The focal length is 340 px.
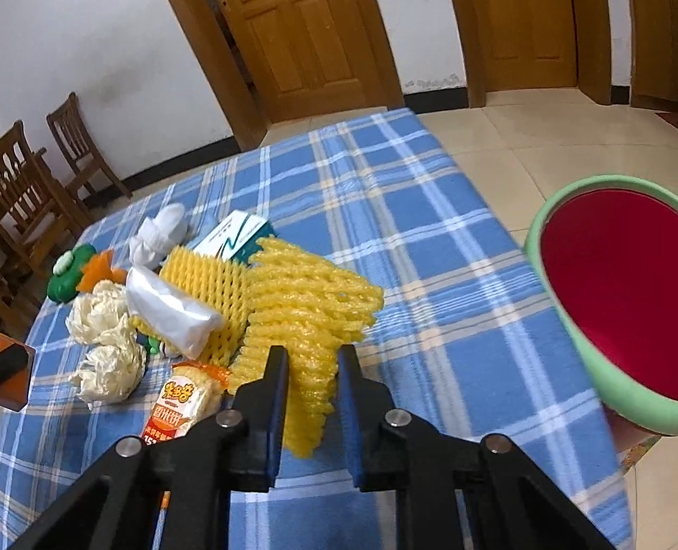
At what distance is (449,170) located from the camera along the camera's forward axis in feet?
0.913

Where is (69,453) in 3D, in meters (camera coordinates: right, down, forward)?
(-0.217, 0.150, 0.176)

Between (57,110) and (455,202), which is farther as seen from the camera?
(57,110)

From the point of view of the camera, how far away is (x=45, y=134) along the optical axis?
1.624 meters

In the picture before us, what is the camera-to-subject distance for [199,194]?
388mm

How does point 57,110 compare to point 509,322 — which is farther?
point 57,110

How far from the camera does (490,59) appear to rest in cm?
148.2

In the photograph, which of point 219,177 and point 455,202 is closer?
point 455,202

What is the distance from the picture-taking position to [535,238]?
22.7 cm

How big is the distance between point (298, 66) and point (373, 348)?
199.2cm

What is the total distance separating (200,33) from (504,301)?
6.147ft

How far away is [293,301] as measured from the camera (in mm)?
126

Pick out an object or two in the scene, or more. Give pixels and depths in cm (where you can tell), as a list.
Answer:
- white-teal box (235,233): 26.7 cm
- snack wrapper (179,408): 16.6 cm
- white packet (170,309): 18.0 cm
- yellow foam net (309,318)

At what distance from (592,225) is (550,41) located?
1.986m

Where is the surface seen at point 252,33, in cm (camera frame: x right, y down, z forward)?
(-48.0, -143.7, 155.4)

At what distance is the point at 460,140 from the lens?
1.340 meters

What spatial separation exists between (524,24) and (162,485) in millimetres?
2220

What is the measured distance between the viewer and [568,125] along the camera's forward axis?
1.242 metres
